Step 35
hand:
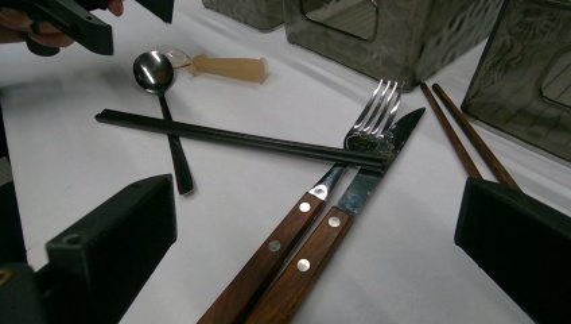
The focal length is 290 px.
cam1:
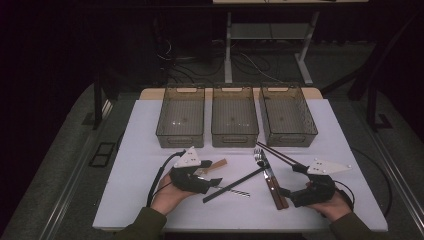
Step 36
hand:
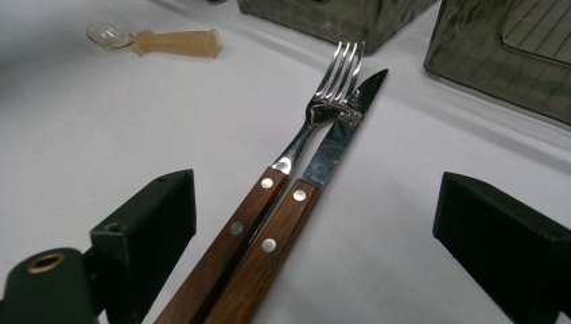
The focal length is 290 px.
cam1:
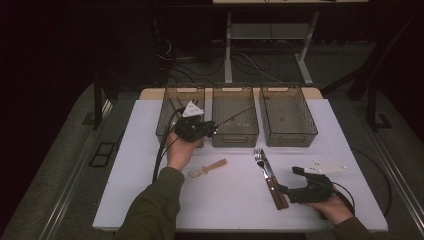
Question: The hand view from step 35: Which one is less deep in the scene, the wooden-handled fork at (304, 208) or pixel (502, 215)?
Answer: pixel (502, 215)

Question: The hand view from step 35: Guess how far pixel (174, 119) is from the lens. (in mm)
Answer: 242mm

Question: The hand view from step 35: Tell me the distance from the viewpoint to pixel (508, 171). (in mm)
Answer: 167mm

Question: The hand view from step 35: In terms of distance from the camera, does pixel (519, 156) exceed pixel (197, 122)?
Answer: no

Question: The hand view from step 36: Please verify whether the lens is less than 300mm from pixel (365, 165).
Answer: yes

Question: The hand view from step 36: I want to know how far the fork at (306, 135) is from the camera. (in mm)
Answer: 168mm

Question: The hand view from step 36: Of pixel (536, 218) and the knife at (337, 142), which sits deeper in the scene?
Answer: the knife at (337, 142)

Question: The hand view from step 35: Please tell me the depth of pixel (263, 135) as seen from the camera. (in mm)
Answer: 214mm

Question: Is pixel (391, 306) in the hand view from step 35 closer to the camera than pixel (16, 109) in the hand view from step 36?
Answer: yes

